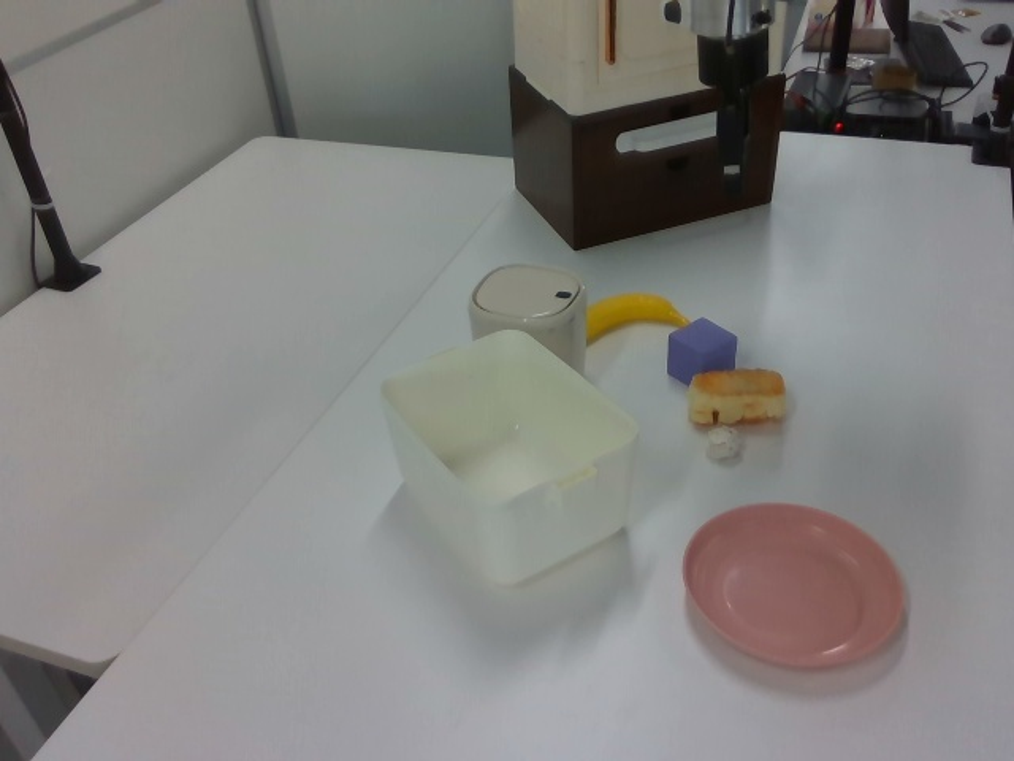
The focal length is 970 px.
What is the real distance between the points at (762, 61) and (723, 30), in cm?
6.2
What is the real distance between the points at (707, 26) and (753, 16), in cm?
4.7
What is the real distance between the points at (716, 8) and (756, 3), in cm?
4.0
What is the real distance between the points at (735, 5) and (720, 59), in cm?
5.9
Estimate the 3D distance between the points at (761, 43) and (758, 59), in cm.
1.6
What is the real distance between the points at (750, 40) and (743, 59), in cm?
2.0
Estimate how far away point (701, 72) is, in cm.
105.4
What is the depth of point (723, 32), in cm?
100.1
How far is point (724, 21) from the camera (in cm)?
99.4
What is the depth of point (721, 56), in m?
1.022
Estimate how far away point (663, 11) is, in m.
1.077
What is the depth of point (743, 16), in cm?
98.9
